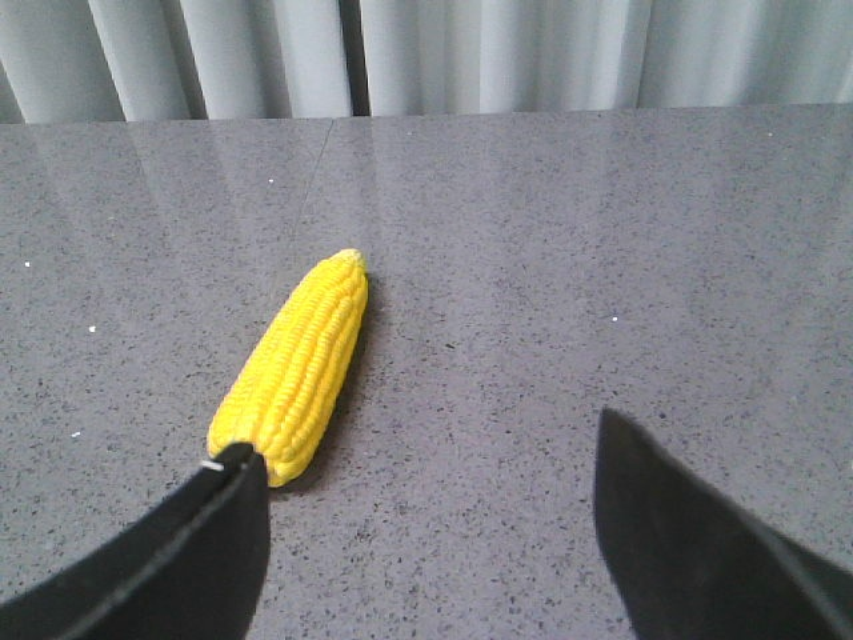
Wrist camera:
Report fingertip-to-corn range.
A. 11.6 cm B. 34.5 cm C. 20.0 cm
C. 20.0 cm

